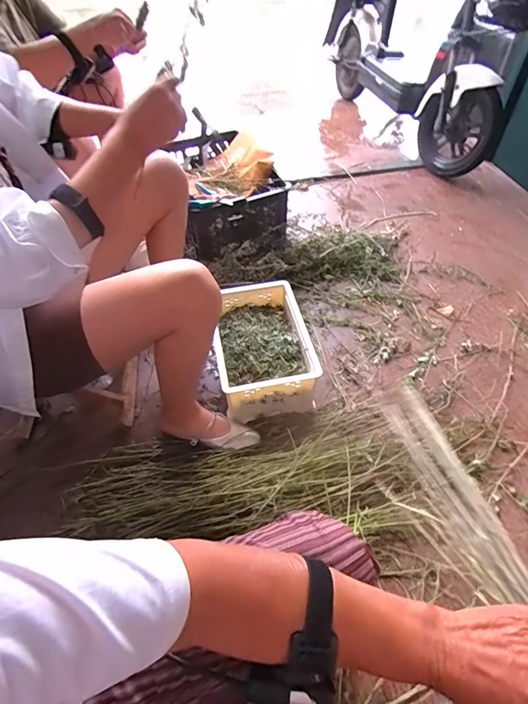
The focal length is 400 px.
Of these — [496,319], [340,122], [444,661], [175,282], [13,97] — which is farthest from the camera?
[340,122]

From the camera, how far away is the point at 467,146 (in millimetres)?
1822

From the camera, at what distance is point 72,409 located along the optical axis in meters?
1.08

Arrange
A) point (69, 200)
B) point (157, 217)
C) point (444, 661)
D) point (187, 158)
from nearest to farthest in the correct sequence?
point (444, 661) → point (69, 200) → point (157, 217) → point (187, 158)

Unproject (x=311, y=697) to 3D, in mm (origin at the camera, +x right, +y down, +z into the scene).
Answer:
(37, 270, 313)

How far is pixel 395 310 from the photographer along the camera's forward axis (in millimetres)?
1313

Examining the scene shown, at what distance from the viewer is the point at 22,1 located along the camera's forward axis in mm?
1084

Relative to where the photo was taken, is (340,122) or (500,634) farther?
(340,122)

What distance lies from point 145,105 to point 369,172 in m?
1.63

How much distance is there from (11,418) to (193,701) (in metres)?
0.99

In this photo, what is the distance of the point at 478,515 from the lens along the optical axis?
1.300ft

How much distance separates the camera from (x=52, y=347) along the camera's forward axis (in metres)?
0.69

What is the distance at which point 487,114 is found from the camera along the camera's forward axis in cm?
170.6

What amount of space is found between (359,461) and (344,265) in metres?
0.76

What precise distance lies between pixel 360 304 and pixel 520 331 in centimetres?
49.5

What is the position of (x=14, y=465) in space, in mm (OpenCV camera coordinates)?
(-627, 286, 1006)

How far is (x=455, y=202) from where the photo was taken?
5.848ft

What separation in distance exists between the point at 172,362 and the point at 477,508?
1.739ft

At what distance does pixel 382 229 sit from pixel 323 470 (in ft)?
3.52

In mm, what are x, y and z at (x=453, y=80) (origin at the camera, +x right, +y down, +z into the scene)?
(794, -1138, 1678)

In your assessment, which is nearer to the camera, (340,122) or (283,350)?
(283,350)

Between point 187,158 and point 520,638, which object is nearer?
point 520,638

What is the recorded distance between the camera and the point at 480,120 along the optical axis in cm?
172.0
